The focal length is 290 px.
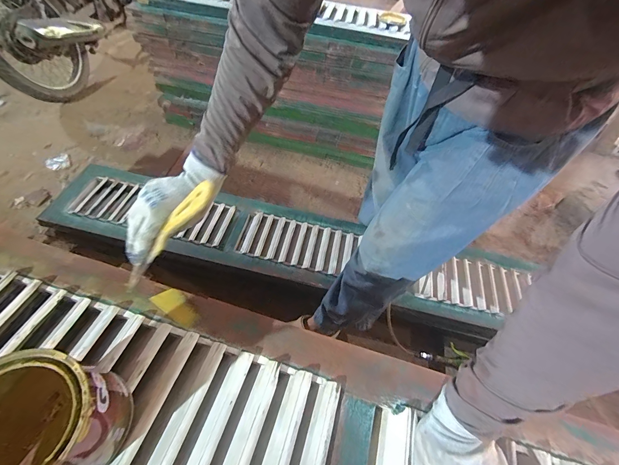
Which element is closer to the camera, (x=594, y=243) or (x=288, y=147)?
(x=594, y=243)

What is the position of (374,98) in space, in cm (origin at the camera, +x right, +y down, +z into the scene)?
(26.4, -54.6, 119.3)

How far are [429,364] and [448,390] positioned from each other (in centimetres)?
63.9

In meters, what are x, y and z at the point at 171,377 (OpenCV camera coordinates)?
(-0.172, 0.180, 0.366)

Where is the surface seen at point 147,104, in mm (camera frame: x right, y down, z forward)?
(-882, -696, 1596)

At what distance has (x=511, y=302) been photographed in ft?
2.944

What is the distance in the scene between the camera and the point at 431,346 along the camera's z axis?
3.022 ft

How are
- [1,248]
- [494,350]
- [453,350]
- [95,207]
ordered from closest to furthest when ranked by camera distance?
[494,350]
[1,248]
[453,350]
[95,207]

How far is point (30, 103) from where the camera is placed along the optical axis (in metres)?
1.564

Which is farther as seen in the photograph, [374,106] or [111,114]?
[111,114]

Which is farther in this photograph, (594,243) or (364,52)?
(364,52)

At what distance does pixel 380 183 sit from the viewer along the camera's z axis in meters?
0.761

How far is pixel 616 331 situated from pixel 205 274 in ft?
3.241

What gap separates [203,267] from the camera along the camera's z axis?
3.283ft

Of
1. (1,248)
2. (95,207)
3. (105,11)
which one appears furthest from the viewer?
(105,11)

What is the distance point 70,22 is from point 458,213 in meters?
1.948

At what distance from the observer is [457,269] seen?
96.4 cm

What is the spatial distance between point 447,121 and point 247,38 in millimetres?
317

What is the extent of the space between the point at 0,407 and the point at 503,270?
3.803 ft

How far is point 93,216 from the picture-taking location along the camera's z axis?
0.970m

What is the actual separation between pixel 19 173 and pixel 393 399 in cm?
164.9

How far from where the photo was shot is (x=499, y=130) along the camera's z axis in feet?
1.332

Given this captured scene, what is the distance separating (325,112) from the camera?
4.179 ft
